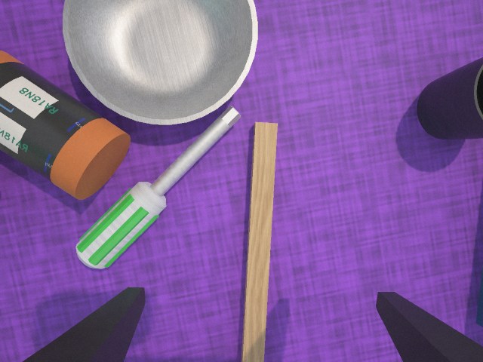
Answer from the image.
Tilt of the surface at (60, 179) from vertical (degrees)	52 degrees
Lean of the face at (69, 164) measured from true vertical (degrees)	81 degrees
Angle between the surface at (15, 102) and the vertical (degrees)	72 degrees
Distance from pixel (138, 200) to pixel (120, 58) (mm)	90 millimeters
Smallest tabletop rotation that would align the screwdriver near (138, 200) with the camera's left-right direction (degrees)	45 degrees
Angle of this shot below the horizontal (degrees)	85 degrees
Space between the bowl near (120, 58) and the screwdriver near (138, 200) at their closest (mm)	8 millimeters
